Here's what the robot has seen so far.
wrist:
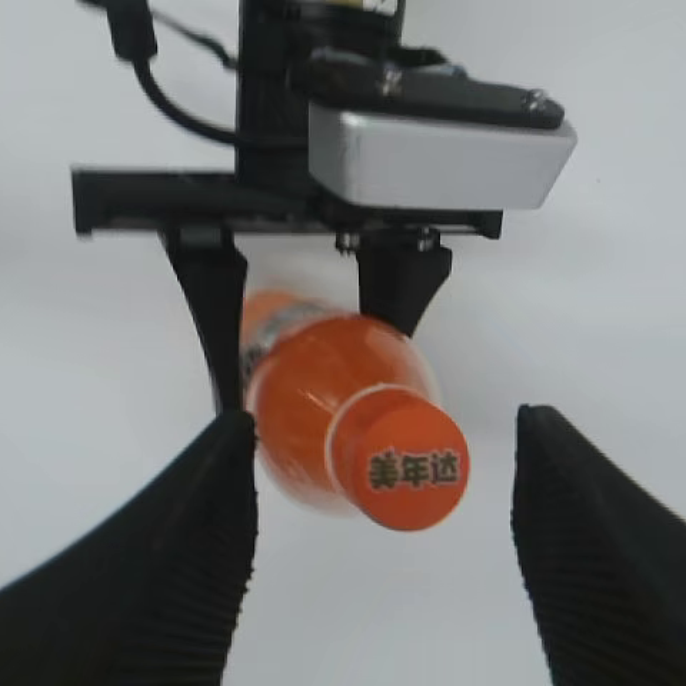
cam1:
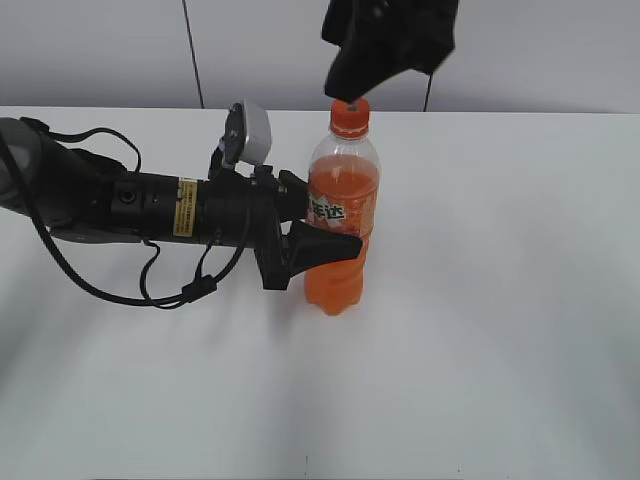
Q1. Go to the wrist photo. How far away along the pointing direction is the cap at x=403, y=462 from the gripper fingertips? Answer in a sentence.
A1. I'd say 1.3 inches.

